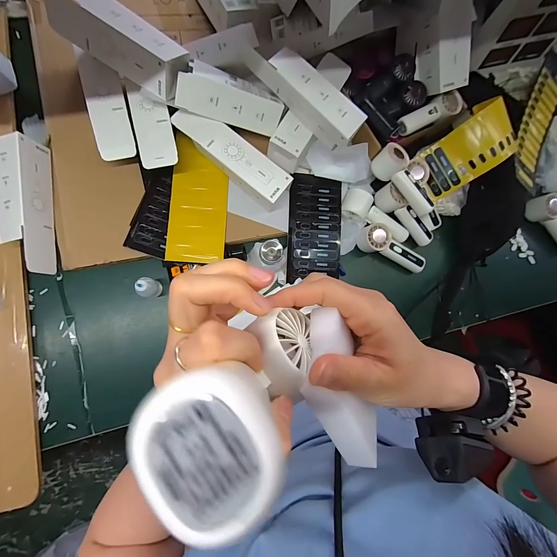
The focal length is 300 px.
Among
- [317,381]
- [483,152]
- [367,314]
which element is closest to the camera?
[317,381]

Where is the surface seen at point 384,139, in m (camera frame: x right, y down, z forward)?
(0.220, -0.288, 0.614)

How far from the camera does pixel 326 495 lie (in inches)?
9.01

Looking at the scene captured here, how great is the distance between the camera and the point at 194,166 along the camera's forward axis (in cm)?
59.1

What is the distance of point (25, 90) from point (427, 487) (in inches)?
35.62

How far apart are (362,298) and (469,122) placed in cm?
61.5

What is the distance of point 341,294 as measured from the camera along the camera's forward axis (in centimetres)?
17.9

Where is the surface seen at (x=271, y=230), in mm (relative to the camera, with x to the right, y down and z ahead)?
(-15, -98, 601)

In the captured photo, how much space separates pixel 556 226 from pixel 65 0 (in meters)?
1.06

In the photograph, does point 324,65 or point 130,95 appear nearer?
point 130,95

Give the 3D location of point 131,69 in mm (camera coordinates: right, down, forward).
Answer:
(-251, -356, 507)

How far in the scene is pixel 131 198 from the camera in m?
0.58

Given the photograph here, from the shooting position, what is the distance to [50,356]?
0.55 meters

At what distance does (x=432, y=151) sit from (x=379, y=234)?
0.23 metres

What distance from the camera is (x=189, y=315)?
0.14 metres

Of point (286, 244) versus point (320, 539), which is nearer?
point (320, 539)

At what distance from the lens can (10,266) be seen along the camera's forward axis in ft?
1.76

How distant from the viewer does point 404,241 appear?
0.65 metres

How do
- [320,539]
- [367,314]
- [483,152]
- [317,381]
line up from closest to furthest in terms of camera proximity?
1. [317,381]
2. [367,314]
3. [320,539]
4. [483,152]

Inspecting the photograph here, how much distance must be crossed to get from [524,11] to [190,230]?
2.467ft

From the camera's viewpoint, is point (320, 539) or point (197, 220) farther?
point (197, 220)

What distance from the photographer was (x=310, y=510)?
0.22m

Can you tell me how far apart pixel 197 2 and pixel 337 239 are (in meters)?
0.59
